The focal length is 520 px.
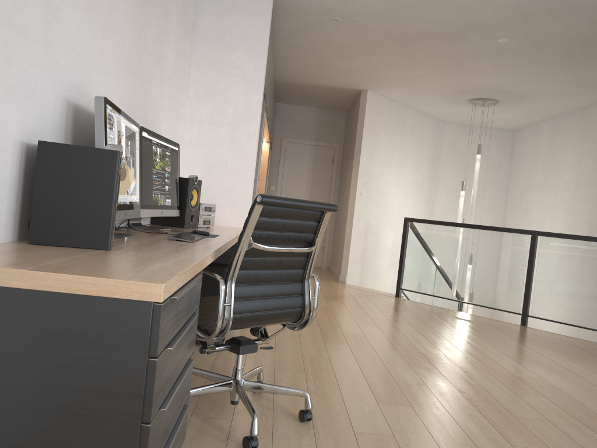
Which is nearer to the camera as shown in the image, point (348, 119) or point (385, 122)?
point (385, 122)

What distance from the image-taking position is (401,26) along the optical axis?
4.68m

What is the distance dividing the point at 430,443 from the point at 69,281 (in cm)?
176

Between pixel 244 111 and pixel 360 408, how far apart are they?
8.24 feet

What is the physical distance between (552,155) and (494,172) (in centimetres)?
141

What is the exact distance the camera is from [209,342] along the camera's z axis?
213 centimetres

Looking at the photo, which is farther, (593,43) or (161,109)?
(593,43)

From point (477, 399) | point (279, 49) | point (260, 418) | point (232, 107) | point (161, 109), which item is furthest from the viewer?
point (279, 49)

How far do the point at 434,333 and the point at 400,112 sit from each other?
4.21 meters

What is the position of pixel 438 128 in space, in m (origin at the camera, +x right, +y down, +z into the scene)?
(2.36, -1.60, 8.69)

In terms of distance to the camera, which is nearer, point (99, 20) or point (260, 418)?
point (99, 20)

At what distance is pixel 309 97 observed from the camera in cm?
804

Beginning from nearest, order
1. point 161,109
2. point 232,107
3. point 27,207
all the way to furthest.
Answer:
1. point 27,207
2. point 161,109
3. point 232,107

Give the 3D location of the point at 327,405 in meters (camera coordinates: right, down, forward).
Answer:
(0.14, 0.90, 2.56)

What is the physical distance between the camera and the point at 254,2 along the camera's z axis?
4.12 metres

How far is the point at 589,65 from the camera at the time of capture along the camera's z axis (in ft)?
16.9

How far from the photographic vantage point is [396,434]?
2310 mm

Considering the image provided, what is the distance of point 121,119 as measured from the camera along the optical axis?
2.16m

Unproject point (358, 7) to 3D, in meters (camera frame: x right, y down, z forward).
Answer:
(0.50, -1.82, 4.36)

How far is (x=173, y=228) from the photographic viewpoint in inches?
125

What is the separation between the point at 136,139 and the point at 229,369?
54.2 inches

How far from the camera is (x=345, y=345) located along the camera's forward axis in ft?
12.5

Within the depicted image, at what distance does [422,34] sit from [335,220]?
14.1ft
